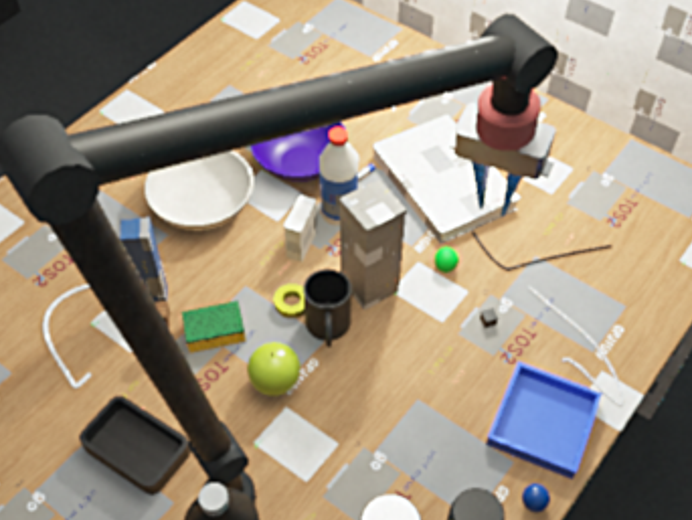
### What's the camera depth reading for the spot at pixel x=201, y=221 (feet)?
5 feet

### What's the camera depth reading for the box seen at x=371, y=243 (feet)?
4 feet

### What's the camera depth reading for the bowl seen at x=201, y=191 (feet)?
5 feet

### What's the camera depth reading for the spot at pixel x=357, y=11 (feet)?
6 feet

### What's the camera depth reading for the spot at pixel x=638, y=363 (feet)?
5 feet

